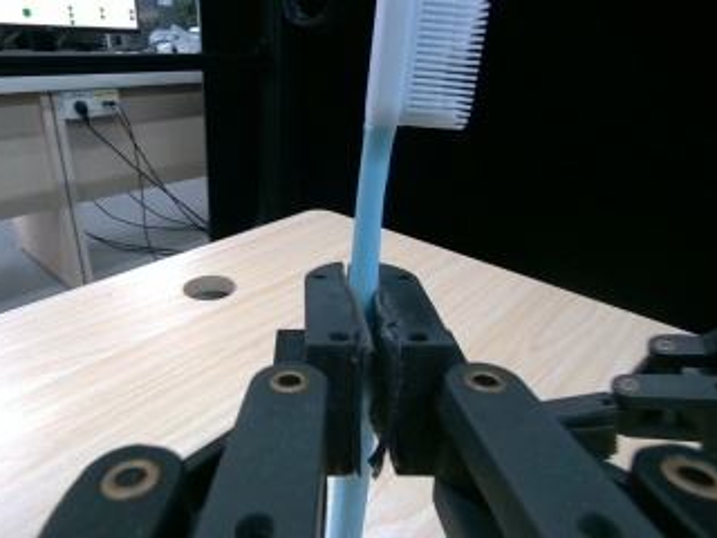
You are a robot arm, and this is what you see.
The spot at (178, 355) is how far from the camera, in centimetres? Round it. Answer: 36
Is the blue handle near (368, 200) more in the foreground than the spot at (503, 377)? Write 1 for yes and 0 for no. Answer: 0
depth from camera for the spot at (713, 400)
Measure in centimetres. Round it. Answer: 15
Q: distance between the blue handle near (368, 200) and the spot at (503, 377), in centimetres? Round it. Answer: 4
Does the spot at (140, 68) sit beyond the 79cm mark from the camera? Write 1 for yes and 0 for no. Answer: 1
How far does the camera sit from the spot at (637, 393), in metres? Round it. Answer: 0.15
